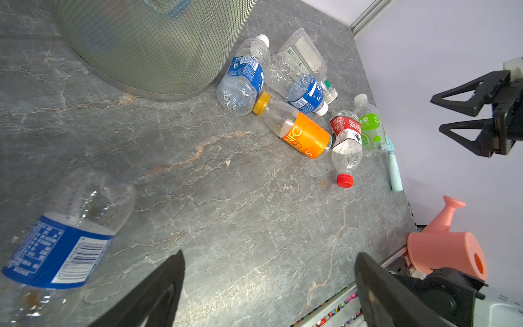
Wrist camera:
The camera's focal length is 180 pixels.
- Pulling the blue-labelled bottle at (48, 269) toward the side edge of the photo it's closest to: right or left?
A) left
B) right
- A)
- A gripper starting at the camera moves straight at a fixed speed. Which of the white-capped bottle at (238, 90) or the blue-labelled bottle at (48, 269) takes more time to reach?
A) the white-capped bottle
B) the blue-labelled bottle
- A)
- If the image were flipped top-to-bottom, would the blue-labelled bottle at (48, 269) lie to the right or left of the white-capped bottle at (238, 90)?
A) left
B) right
- A)
